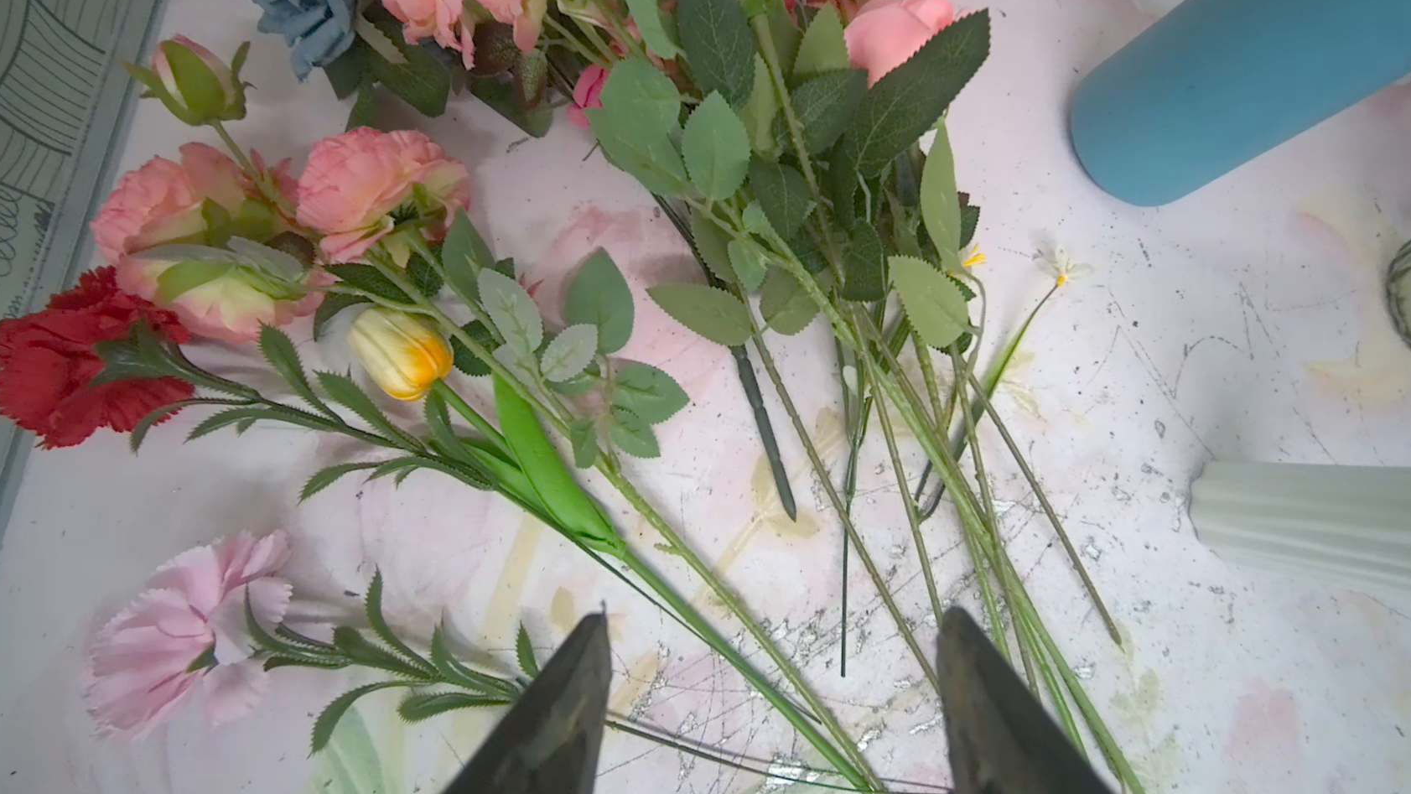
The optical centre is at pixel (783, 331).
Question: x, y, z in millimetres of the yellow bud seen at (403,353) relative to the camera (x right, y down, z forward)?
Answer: [-165, 12, 252]

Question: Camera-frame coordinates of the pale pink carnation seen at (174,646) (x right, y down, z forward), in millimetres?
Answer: [-223, 112, 209]

